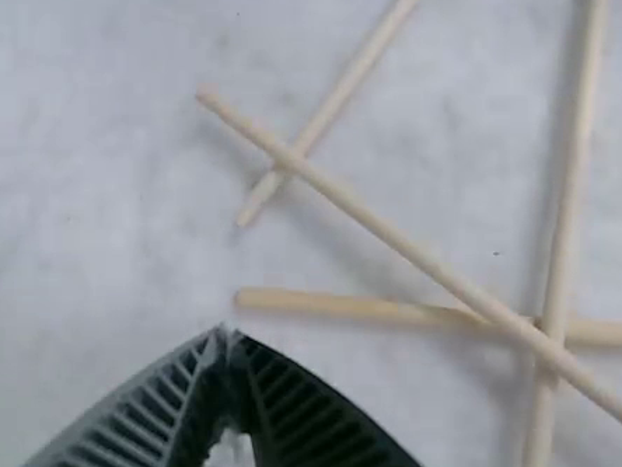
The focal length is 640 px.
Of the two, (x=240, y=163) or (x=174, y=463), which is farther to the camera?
(x=240, y=163)

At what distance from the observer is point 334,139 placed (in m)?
0.157

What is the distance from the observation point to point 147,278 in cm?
15.5

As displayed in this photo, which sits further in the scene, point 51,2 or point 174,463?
point 51,2

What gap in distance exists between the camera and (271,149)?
0.157 metres

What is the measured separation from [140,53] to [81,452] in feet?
0.356

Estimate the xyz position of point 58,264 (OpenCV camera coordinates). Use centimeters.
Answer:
(-6.4, 0.8, 15.7)

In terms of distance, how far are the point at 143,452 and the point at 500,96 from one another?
0.374 ft

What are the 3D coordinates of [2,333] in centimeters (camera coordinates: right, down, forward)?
(-7.7, 2.5, 15.5)

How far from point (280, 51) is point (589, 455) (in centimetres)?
11.6

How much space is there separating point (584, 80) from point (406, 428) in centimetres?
9.0

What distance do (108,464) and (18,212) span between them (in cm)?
9.2

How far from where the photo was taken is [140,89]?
16.3cm

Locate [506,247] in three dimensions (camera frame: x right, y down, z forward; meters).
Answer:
(0.044, 0.003, 0.151)

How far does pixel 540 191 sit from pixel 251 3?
8.5 cm

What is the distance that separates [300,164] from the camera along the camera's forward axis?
0.509ft

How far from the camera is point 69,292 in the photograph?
15.5cm

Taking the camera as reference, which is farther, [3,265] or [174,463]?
[3,265]

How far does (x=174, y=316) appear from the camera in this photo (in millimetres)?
152

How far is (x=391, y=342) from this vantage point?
0.149 meters

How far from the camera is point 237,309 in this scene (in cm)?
15.2
